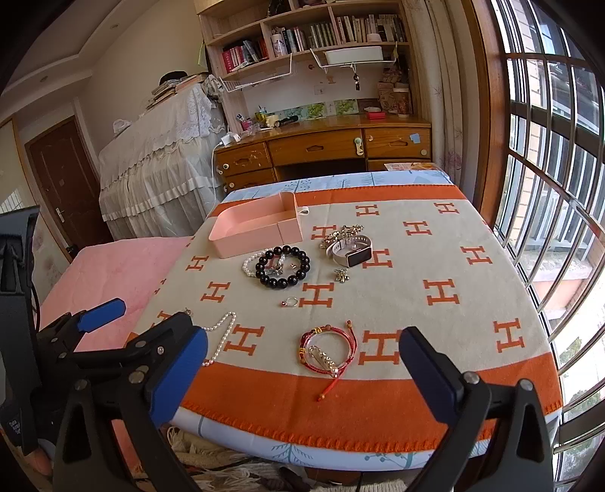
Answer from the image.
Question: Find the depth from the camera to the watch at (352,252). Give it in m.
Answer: 0.335 m.

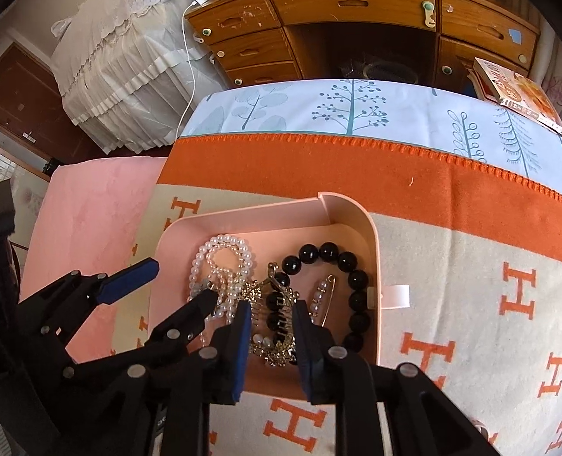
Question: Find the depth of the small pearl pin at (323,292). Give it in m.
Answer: 0.172 m.

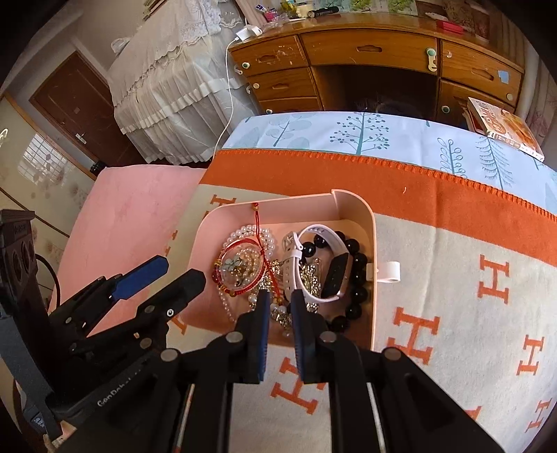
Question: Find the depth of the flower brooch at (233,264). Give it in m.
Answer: 0.222 m.

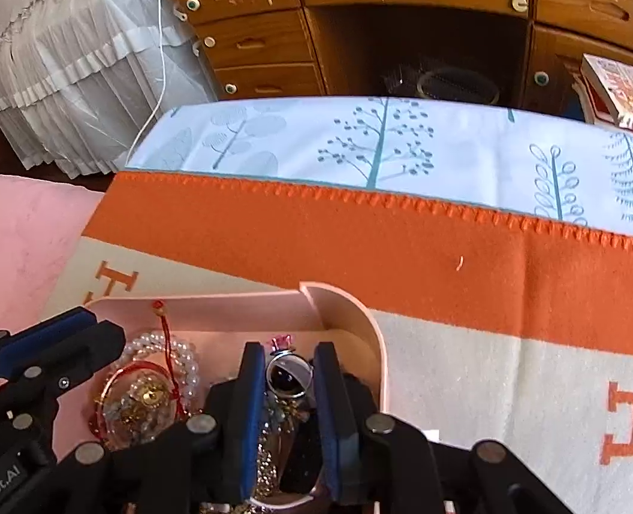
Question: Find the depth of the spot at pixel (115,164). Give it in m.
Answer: 1.296 m.

